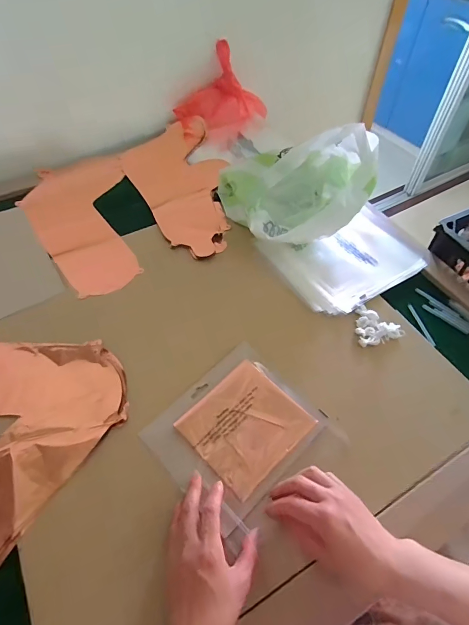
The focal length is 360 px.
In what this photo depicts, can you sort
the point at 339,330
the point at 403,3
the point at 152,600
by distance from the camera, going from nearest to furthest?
1. the point at 152,600
2. the point at 339,330
3. the point at 403,3

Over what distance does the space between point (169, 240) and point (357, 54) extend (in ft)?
3.322

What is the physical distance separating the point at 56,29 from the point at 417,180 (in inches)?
73.50

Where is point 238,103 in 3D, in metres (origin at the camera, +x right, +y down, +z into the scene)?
(0.009, -0.514, 0.894)

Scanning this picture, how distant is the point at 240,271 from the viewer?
0.628 meters

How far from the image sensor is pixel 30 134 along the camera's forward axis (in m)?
0.765

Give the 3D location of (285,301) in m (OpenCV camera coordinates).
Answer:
(0.083, -0.017, 0.589)

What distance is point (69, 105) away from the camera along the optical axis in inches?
30.96

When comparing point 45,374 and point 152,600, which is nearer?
point 152,600

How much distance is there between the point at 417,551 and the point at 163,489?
0.275 meters

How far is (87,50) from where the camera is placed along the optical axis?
0.760 meters

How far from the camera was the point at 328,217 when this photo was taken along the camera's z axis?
63.2 cm

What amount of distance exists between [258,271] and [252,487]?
1.116 ft

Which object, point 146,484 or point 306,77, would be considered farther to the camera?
point 306,77

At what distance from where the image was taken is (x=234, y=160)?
829 millimetres

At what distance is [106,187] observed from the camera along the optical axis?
822 mm

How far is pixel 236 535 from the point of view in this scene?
1.326 feet

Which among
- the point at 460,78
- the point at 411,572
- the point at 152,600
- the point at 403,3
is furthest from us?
the point at 460,78

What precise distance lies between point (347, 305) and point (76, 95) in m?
0.724

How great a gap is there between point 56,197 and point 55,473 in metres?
0.583

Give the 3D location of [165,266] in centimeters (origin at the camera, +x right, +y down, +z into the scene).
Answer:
(-12.3, -8.2, 64.5)

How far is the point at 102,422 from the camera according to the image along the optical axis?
468mm

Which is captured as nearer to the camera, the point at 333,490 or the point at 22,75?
the point at 333,490
